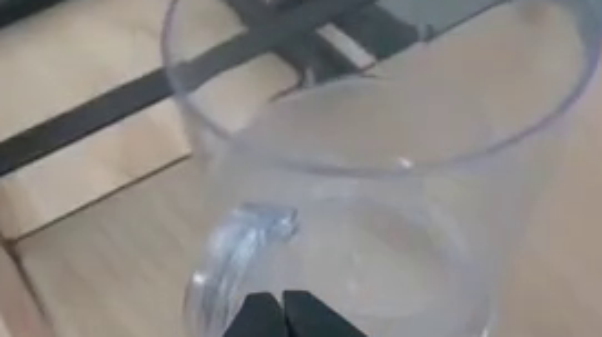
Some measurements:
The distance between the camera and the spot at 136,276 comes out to 8 inches.
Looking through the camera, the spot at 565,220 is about 8 inches away.
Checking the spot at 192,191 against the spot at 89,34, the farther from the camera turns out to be the spot at 89,34.
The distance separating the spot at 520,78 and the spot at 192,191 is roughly 4 inches.
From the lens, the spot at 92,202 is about 8 inches away.
